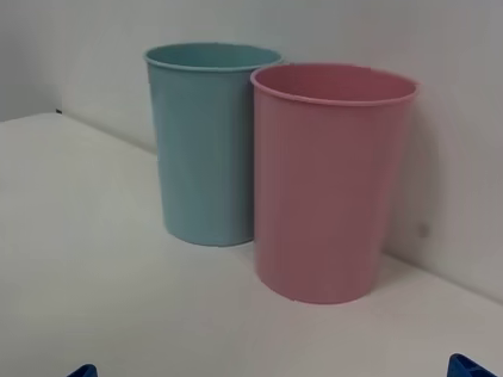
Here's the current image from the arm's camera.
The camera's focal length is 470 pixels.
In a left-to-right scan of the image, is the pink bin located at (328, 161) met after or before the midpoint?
after
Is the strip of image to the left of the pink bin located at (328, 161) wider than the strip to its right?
yes
